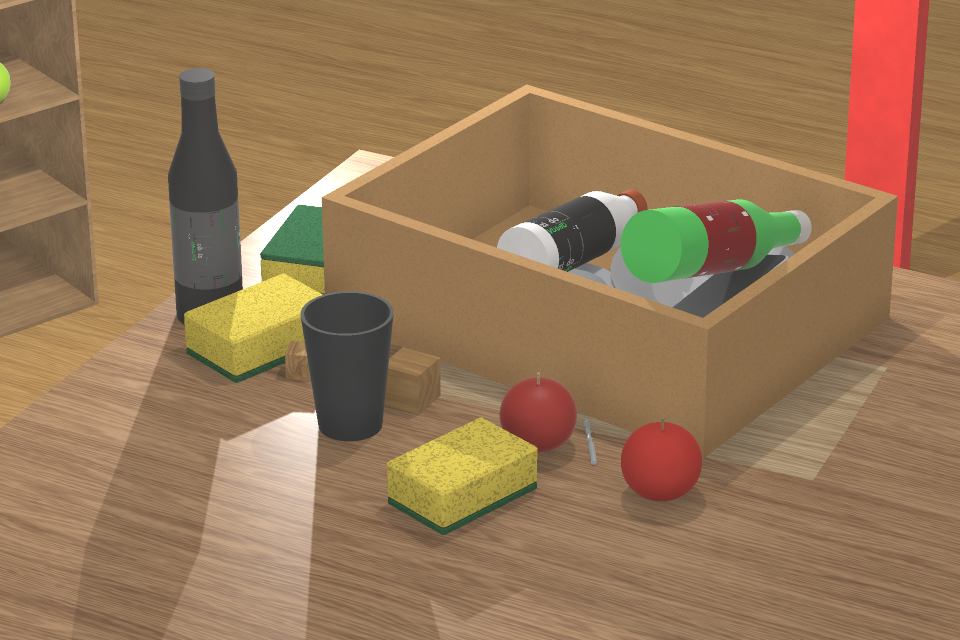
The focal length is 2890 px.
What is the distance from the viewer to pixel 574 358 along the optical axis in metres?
2.399

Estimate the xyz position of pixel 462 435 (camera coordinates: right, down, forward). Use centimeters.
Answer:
(-1.4, 9.2, 231.2)

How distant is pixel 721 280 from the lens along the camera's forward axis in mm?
2472

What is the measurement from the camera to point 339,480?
2327mm

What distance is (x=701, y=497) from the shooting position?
7.552 ft

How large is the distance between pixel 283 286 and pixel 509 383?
22.8 centimetres

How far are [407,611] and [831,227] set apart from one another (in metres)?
0.607

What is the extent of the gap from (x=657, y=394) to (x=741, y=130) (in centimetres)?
234.9

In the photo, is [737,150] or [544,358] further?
[737,150]

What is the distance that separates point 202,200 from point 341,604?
0.469 metres

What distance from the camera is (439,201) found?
8.639ft

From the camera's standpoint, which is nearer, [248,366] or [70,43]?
[248,366]

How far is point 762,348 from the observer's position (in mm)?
2382

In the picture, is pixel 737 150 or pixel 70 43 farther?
pixel 70 43

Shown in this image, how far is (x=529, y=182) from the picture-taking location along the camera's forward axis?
2746mm

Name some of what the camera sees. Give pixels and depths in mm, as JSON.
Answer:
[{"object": "bottle", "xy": [203, 201], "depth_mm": 2491}]

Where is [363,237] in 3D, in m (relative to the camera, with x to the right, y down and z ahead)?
(-0.101, -0.071, 2.497)

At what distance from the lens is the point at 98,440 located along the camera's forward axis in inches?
93.87
